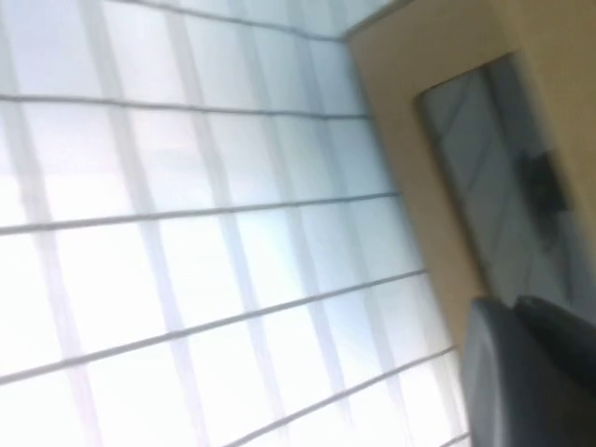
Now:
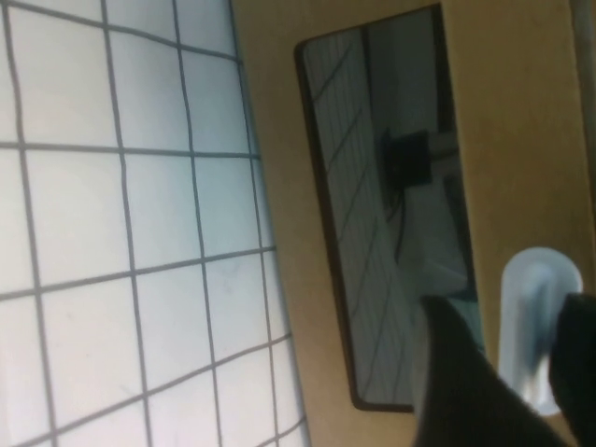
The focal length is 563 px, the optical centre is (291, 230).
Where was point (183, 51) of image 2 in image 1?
[328, 121]
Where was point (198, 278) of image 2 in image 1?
[364, 301]
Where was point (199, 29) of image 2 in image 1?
[337, 100]
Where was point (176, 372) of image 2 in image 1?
[358, 381]
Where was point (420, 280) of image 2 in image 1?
[569, 281]
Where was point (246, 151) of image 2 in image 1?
[388, 191]
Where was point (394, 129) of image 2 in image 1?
[519, 149]
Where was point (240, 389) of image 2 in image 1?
[414, 397]
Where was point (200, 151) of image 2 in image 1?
[351, 197]
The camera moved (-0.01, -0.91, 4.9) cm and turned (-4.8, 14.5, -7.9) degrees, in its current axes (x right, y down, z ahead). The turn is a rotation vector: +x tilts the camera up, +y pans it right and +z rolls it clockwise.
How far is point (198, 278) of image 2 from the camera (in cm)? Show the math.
Same point in image 1: (364, 301)
Lens distortion: small
Corrected for the turn = (364, 301) rotated by (4.8, -14.5, 7.9) degrees = (214, 253)
Shift in y = 253 - 278 = -25 px
Pixels from centre = 253 - 230 = 23 px
Depth = (focal length × move down - pixels from centre × move ahead) / shift = (563 × (-0.91) - 23 × 4.9) / (-25) = (-512.33 - 112.7) / (-25) = -625.03 / (-25) = 25.0 cm
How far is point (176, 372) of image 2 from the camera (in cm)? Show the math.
Same point in image 1: (358, 381)
Lens distortion: small
Corrected for the turn = (358, 381) rotated by (4.8, -14.5, 7.9) degrees = (197, 330)
Shift in y = 330 - 372 = -42 px
Pixels from centre = 330 - 230 = 100 px
Depth = (focal length × move down - pixels from centre × move ahead) / shift = (563 × (-0.91) - 100 × 4.9) / (-42) = (-512.33 - 490) / (-42) = -1002.33 / (-42) = 23.9 cm
